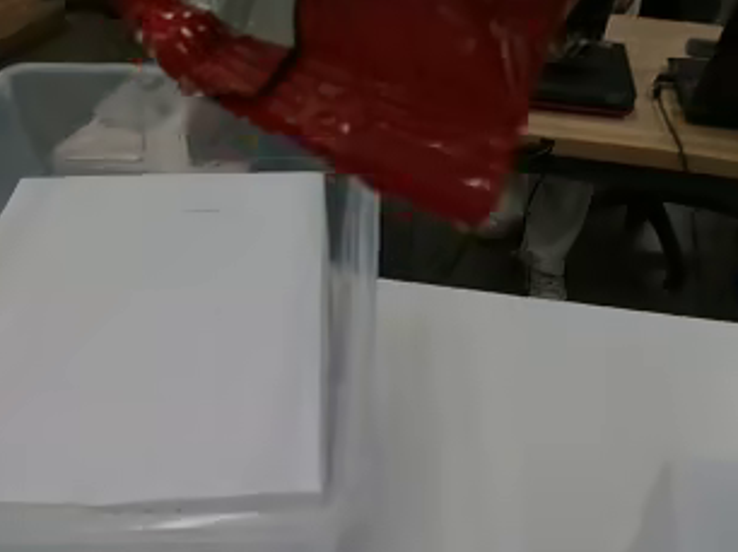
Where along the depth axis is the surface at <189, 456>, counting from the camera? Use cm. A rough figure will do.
around 35 cm
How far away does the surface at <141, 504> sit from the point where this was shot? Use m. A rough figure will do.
around 0.33 m
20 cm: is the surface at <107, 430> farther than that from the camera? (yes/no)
yes
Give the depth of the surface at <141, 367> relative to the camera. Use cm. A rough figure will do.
around 39 cm
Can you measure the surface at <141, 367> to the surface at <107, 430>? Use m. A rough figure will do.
around 0.04 m
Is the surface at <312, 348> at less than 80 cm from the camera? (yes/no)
yes
